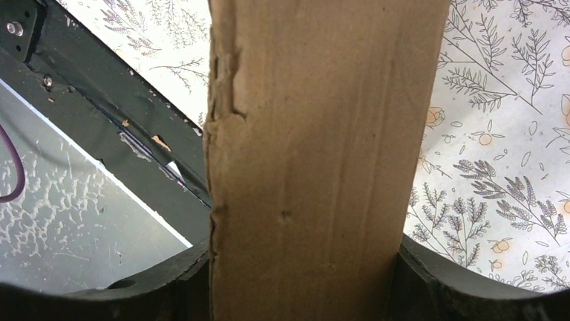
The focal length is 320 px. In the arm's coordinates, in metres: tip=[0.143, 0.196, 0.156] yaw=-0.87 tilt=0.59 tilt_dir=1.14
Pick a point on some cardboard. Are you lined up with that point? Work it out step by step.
Cardboard: pixel (324, 63)
Where the gripper would land: (307, 221)
Gap right in the image ≈ 0.021 m
Gap up in the image ≈ 0.069 m
Image right, in the arm's axes = (cos(yaw), sin(yaw)) = (cos(-0.87), sin(-0.87)) = (0.645, -0.764)
Image up, in the arm's axes = (-sin(yaw), cos(yaw)) = (0.764, 0.645)
Move = gap right * image right + gap up * image up = 0.021 * (0.645, -0.764) + 0.069 * (0.764, 0.645) = (0.066, 0.028) m
New position = tip + move = (0.143, 0.196) + (0.066, 0.028) = (0.209, 0.224) m
Length of the move = sqrt(0.066^2 + 0.028^2) = 0.072 m
Lined up (within 0.02 m)? 0.072 >= 0.02, so no
